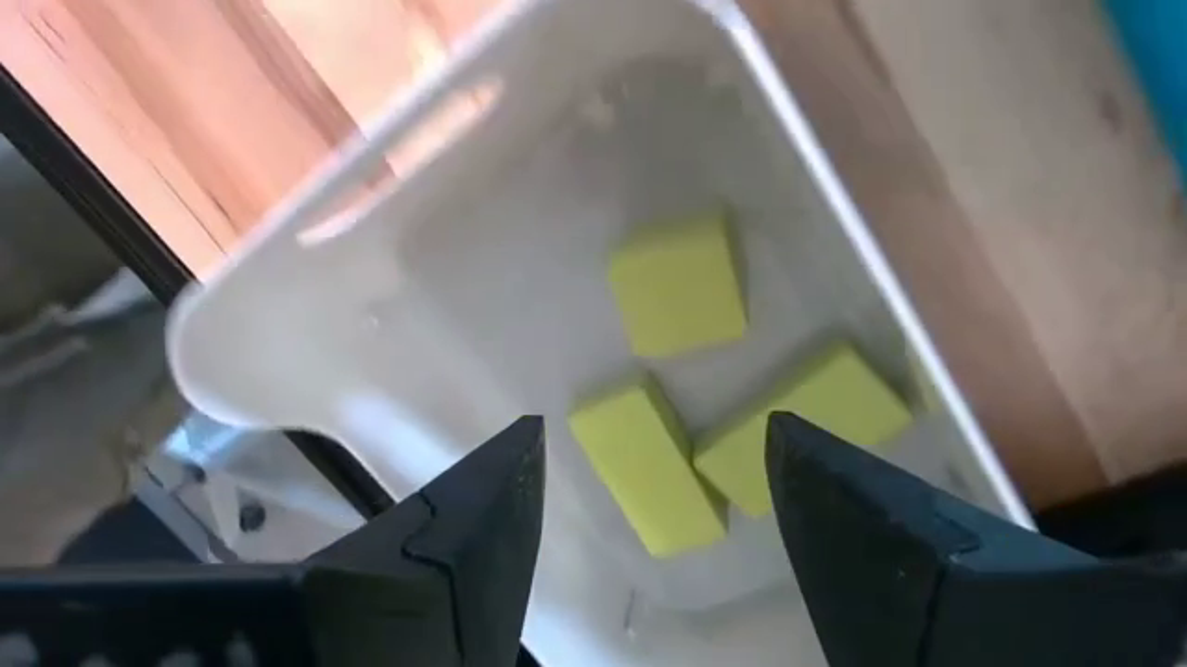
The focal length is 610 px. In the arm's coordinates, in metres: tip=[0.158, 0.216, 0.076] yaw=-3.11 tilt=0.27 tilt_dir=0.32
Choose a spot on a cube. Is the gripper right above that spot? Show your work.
Cube: pixel (674, 267)
Going straight down, the gripper lands at: (704, 309)
Offset right in the picture ≈ -0.010 m
Offset up in the picture ≈ 0.011 m
Picture right, in the arm's axes = (cos(yaw), sin(yaw)) = (cos(-3.11), sin(-3.11)) = (-1.000, -0.032)
Picture up, in the arm's axes = (-sin(yaw), cos(yaw)) = (0.032, -1.000)
Move = offset right × picture right + offset up × picture up = -0.010 × (-1.000, -0.032) + 0.011 × (0.032, -1.000) = (0.010, -0.011) m
Target = tip + move = (0.158, 0.216) + (0.010, -0.011) = (0.168, 0.205) m
Length of the move = √(0.010² + (-0.011)²) = 0.015 m
Lined up (within 0.02 m)? 0.015 < 0.02, so yes
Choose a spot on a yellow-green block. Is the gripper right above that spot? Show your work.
Yellow-green block: pixel (624, 425)
Going straight down, the gripper lands at: (704, 309)
Offset right in the picture ≈ -0.025 m
Offset up in the picture ≈ -0.047 m
Picture right, in the arm's axes = (cos(yaw), sin(yaw)) = (cos(-3.11), sin(-3.11)) = (-1.000, -0.032)
Picture up, in the arm's axes = (-sin(yaw), cos(yaw)) = (0.032, -1.000)
Move = offset right × picture right + offset up × picture up = -0.025 × (-1.000, -0.032) + (-0.047) × (0.032, -1.000) = (0.023, 0.048) m
Target = tip + move = (0.158, 0.216) + (0.023, 0.048) = (0.181, 0.264) m
Length of the move = √(0.023² + 0.048²) = 0.053 m
Lined up (within 0.02 m)? 0.053 ≥ 0.02, so no
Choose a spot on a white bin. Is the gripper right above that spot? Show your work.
White bin: pixel (397, 325)
Going straight down, the gripper lands at: (704, 309)
Offset right in the picture ≈ -0.108 m
Offset up in the picture ≈ -0.023 m
Picture right, in the arm's axes = (cos(yaw), sin(yaw)) = (cos(-3.11), sin(-3.11)) = (-1.000, -0.032)
Picture up, in the arm's axes = (-sin(yaw), cos(yaw)) = (0.032, -1.000)
Move = offset right × picture right + offset up × picture up = -0.108 × (-1.000, -0.032) + (-0.023) × (0.032, -1.000) = (0.107, 0.026) m
Target = tip + move = (0.158, 0.216) + (0.107, 0.026) = (0.265, 0.242) m
Length of the move = √(0.107² + 0.026²) = 0.110 m
Lined up (within 0.02 m)? 0.110 ≥ 0.02, so no
